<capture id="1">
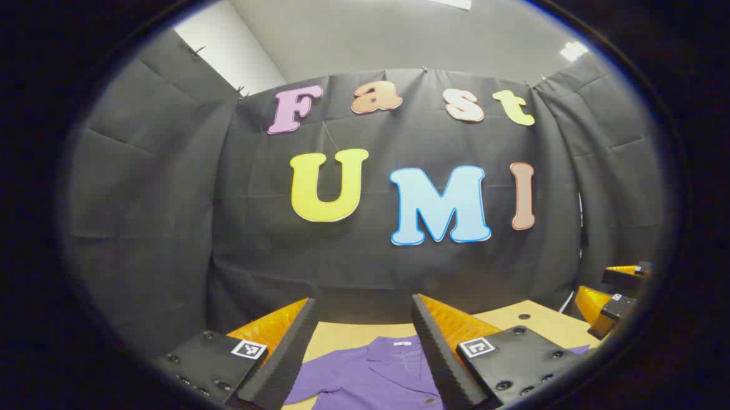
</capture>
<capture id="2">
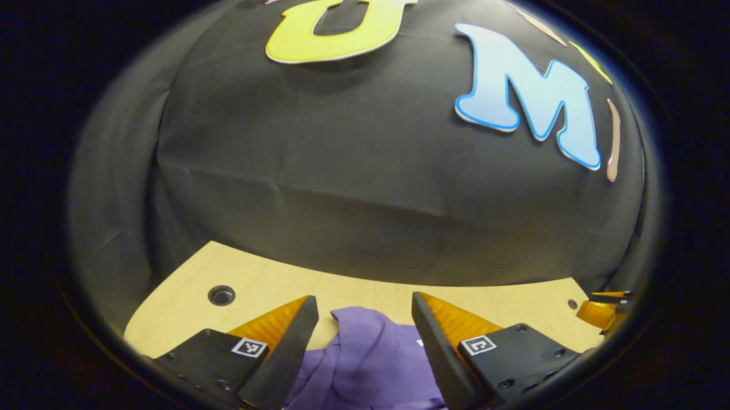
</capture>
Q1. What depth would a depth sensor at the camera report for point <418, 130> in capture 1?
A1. 84.1 centimetres

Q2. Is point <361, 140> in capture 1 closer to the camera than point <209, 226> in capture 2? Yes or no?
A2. no

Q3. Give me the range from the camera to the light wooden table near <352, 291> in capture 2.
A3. 35.5 centimetres

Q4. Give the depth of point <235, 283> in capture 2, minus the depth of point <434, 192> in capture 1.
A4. -43.5 centimetres

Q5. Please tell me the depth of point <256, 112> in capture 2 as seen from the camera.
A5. 33.9 centimetres

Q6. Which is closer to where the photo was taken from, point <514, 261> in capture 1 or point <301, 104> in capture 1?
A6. point <514, 261> in capture 1

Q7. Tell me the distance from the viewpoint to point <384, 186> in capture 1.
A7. 80.1 centimetres

